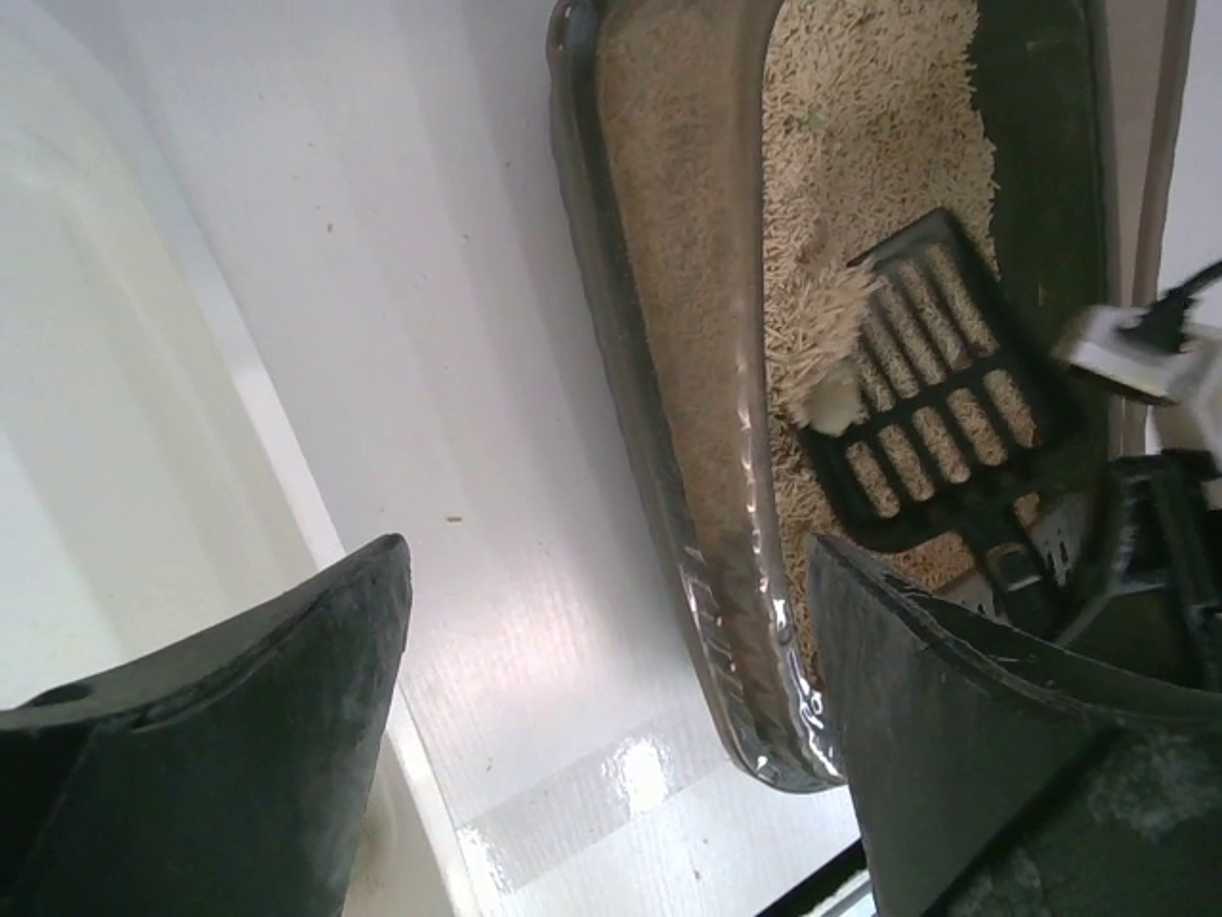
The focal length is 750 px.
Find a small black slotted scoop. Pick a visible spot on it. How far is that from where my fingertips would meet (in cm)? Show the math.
Where the fingertips would meet: at (605, 552), depth ≈ 14.9 cm
Small black slotted scoop: at (974, 421), depth ≈ 29.5 cm
Forward = object depth - fingertip depth = 29.5 - 14.9 = 14.6 cm
Right of the fingertips ≈ 14.5 cm
Down from the fingertips ≈ -3.4 cm
Straight-line distance = √(forward² + right² + down²) = √(14.6² + 14.5² + (-3.4)²) = 20.9 cm
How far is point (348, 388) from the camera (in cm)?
26.6
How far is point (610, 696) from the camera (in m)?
0.345
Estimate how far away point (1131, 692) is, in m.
0.072
